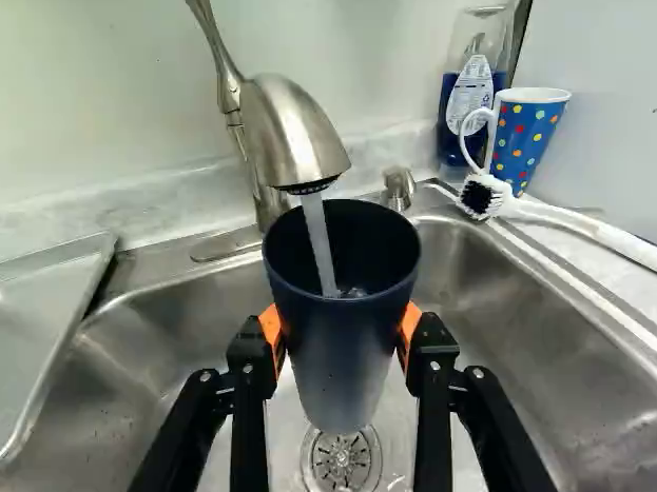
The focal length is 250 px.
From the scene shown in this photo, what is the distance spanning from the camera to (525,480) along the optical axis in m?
0.07

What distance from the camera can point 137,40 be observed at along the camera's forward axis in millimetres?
314

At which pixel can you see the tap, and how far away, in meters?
[292,133], 0.132 meters

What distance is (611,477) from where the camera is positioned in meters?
0.21

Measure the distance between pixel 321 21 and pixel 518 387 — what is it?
0.56m

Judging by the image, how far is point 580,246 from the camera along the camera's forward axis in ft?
0.98

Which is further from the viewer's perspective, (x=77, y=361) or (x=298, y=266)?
(x=77, y=361)

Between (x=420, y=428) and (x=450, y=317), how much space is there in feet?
1.26

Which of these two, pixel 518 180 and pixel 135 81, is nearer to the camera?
pixel 135 81

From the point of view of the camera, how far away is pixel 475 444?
10.3cm

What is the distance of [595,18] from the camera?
27.6cm

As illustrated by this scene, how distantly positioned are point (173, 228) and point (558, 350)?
55.5cm

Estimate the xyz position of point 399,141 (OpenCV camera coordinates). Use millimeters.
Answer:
(126, -185, 453)

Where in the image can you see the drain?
(342, 460)

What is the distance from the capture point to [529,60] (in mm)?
366

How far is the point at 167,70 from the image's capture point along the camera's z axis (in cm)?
33.8

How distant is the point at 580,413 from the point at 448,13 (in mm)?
553

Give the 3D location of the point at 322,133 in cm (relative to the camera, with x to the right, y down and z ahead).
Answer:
(-0.3, -5.8, 13.2)

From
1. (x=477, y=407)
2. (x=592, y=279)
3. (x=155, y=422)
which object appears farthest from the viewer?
(x=155, y=422)
